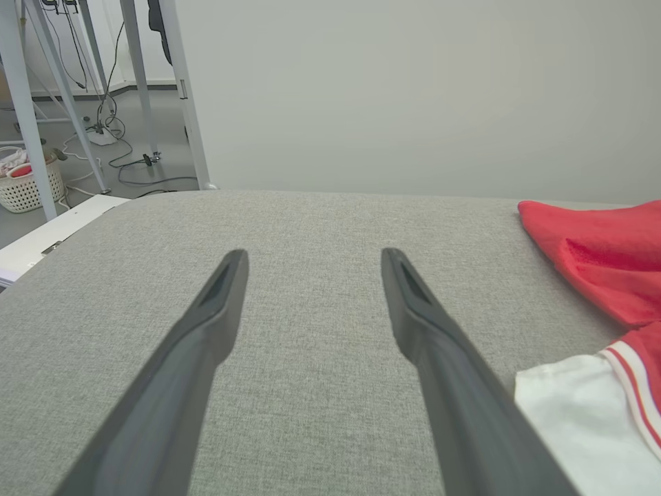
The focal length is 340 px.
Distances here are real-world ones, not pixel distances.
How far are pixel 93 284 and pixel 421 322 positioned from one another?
0.306 m

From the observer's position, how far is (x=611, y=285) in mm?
253

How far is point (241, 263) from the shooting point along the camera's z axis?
0.310ft

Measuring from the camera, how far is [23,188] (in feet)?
3.426

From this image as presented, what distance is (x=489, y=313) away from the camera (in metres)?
0.253

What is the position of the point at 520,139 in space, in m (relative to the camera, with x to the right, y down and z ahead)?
(0.320, -0.184, 0.582)

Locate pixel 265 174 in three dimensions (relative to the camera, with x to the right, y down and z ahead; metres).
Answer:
(-0.135, -0.153, 0.680)

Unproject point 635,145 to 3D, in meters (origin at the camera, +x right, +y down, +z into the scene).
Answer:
(0.497, -0.168, 0.566)

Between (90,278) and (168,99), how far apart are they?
9.054 feet

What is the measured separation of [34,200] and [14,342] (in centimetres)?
121.4

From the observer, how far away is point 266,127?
621 millimetres

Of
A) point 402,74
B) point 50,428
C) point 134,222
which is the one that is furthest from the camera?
point 402,74

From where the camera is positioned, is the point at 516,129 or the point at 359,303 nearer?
the point at 359,303

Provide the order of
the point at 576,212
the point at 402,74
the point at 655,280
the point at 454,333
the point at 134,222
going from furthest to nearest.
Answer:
the point at 402,74 > the point at 134,222 > the point at 576,212 > the point at 655,280 > the point at 454,333

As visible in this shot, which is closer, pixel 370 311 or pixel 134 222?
pixel 370 311

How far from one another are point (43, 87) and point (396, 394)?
3258mm

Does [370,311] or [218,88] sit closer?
[370,311]

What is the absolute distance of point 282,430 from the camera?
0.185 meters

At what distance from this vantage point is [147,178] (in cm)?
133.0

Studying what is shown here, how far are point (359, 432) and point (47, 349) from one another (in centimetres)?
22.6

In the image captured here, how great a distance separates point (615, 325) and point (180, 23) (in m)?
0.687

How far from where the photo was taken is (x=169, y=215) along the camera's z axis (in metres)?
0.379

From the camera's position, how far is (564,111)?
54.8cm
